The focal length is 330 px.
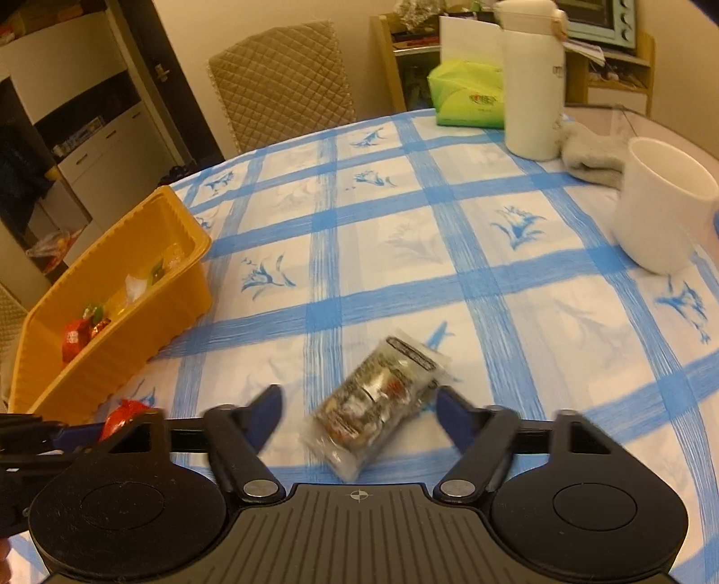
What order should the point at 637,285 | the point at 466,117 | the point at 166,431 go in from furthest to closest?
the point at 466,117 > the point at 637,285 > the point at 166,431

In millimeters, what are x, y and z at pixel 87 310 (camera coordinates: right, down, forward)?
(-328, 0, 310)

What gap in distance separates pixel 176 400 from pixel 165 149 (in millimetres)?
3151

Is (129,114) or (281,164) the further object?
(129,114)

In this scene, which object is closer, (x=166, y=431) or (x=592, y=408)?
(x=166, y=431)

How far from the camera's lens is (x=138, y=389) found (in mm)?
238

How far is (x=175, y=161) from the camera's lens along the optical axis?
2.597 metres

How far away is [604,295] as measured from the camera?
7.52 inches

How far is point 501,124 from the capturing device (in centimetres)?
35.8

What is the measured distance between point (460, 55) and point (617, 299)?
0.364 m

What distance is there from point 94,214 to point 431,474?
2483mm

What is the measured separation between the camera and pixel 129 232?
1.073ft

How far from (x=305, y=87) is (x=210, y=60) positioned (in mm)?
339

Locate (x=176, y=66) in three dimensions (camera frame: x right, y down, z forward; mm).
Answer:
(-1568, -2113, 2009)

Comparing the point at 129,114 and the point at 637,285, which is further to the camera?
the point at 129,114

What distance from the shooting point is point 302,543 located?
43mm

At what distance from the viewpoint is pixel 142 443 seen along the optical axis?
0.072 m

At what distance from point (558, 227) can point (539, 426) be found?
22.3cm

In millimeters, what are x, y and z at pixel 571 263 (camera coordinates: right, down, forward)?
(160, -35, 214)

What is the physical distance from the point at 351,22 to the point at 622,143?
1.055m

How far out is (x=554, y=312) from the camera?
19.5 centimetres

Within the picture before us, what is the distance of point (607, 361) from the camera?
164 millimetres

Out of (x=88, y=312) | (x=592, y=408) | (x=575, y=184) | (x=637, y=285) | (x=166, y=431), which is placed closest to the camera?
(x=166, y=431)
